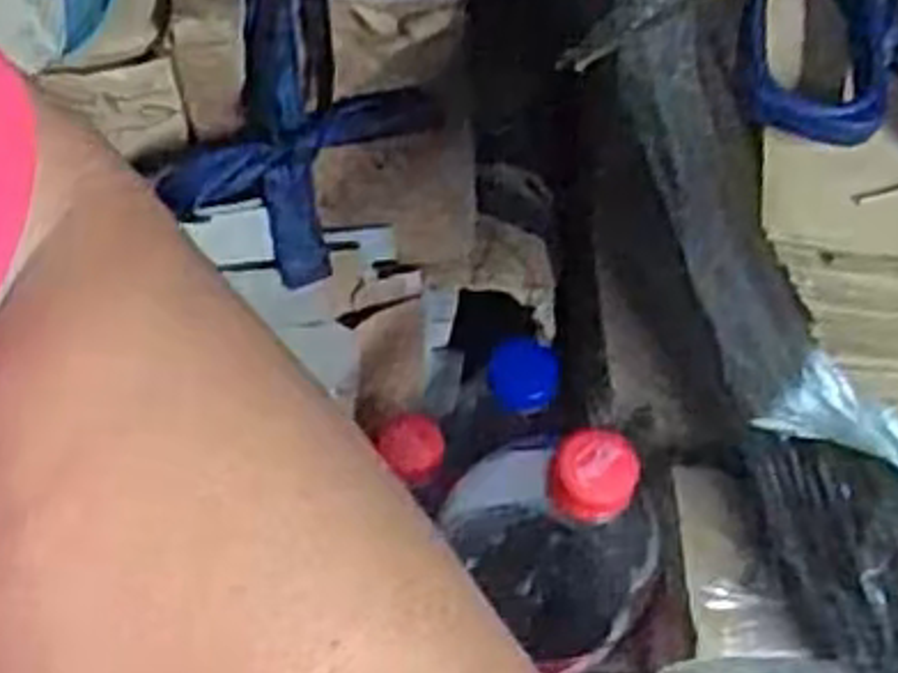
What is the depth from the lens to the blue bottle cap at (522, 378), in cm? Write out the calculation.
Edge pixels: (522, 338), (522, 418)
Actual size across the view ≈ 3.6 cm
Size in pixels = 418 − 338 = 80 px
Focal length ≈ 1350 px
Depth = focal length × actual size / size in pixels = 1350 × 3.6 / 80 = 60.8 cm
